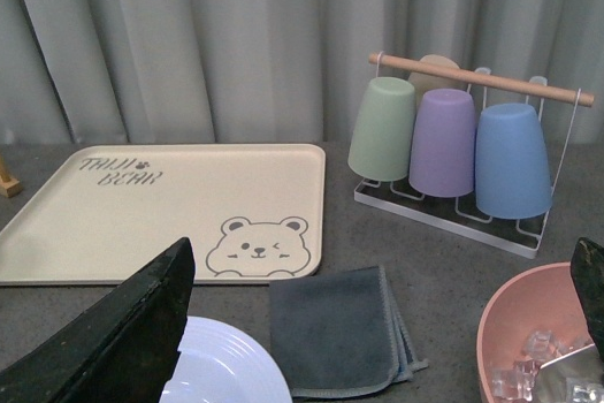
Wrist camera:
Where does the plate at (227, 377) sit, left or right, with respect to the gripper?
left
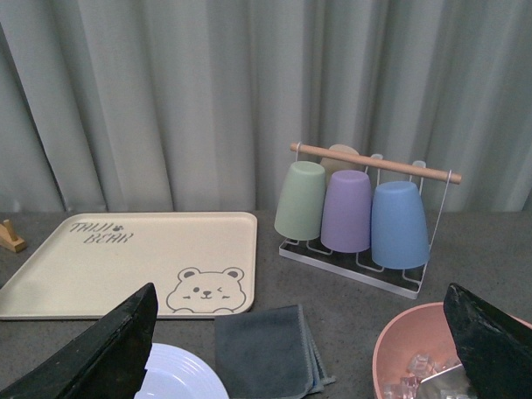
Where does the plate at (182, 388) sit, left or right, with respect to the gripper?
left
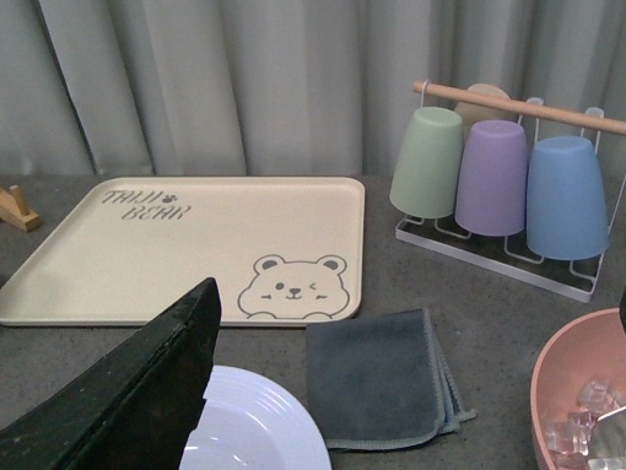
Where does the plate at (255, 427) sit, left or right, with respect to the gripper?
left
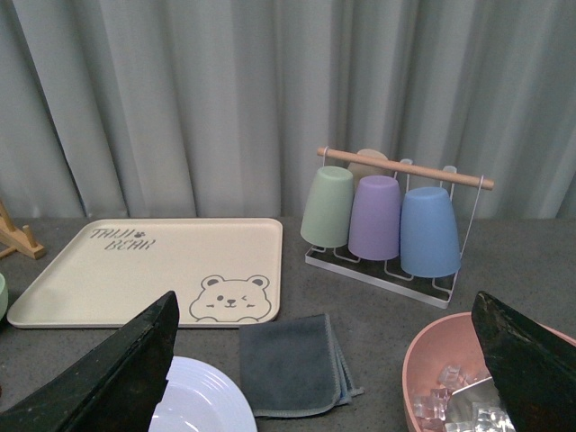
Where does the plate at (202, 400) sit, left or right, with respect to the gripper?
left
